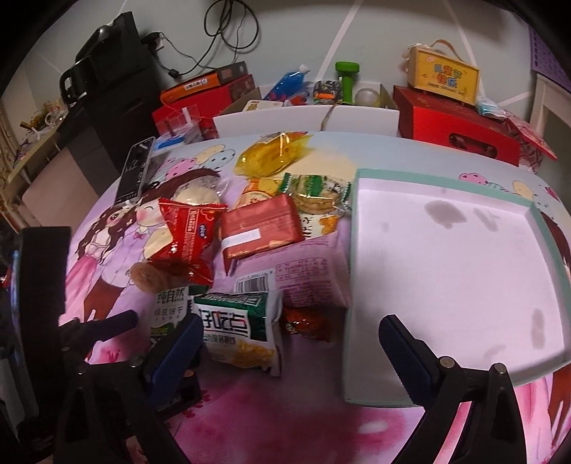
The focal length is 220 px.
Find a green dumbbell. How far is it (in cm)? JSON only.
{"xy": [348, 70], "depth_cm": 44.4}
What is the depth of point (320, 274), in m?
0.143
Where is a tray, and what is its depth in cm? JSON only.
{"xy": [466, 263], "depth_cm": 16.6}
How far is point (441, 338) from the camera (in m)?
0.135
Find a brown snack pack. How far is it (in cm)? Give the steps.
Pixel: (268, 224)
Edges: (221, 244), (299, 219)
Apparent size = sqrt((299 - 221)**2 + (244 - 219)**2) = 82 px
Real size ~ 7.0 cm
Distance from the camera = focal length * real size / apparent size = 220 * 7.0 / 82 = 18.8 cm
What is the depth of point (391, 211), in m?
0.221
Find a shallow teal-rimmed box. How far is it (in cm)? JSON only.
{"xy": [399, 176], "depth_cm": 22.3}
